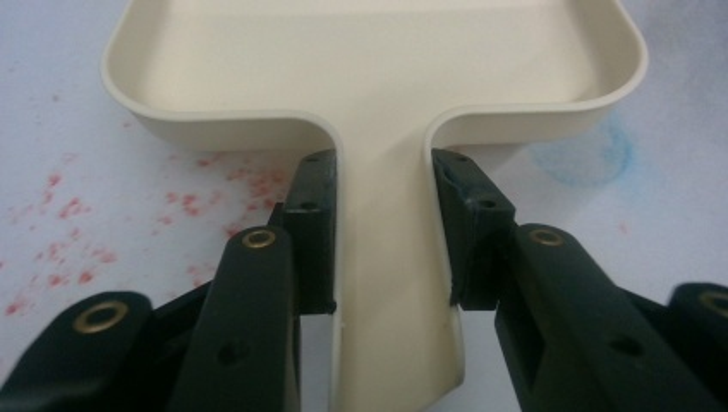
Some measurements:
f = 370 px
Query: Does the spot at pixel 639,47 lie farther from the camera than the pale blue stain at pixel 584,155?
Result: no
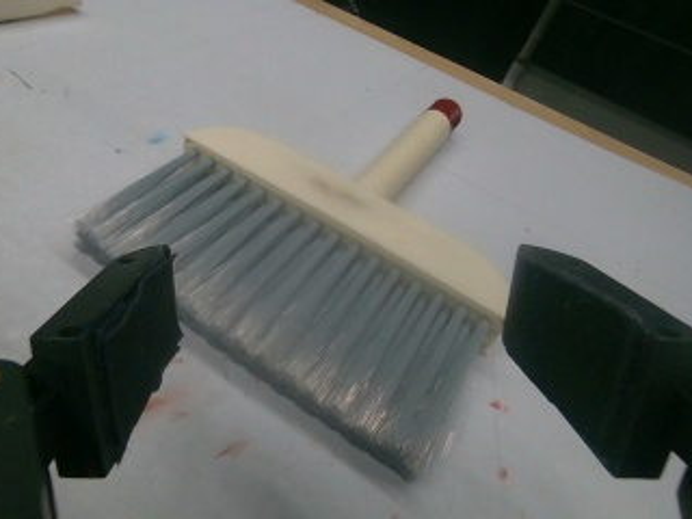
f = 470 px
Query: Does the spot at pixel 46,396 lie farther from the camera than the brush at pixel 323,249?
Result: no
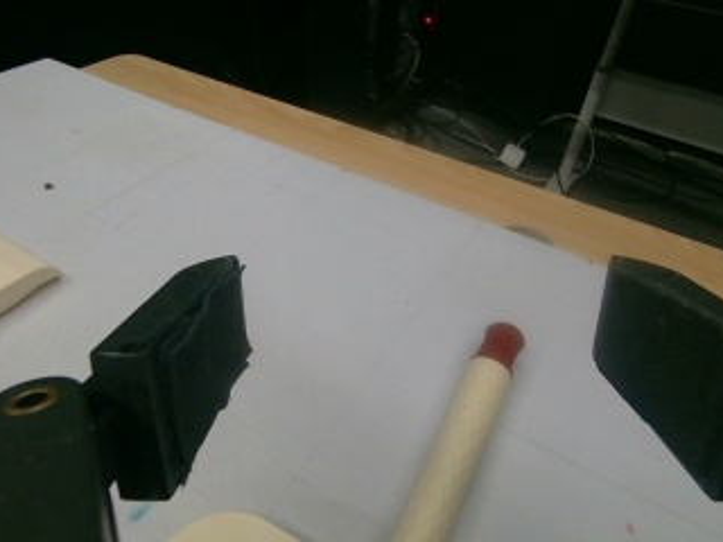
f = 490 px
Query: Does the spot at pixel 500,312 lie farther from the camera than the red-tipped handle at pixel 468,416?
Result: yes
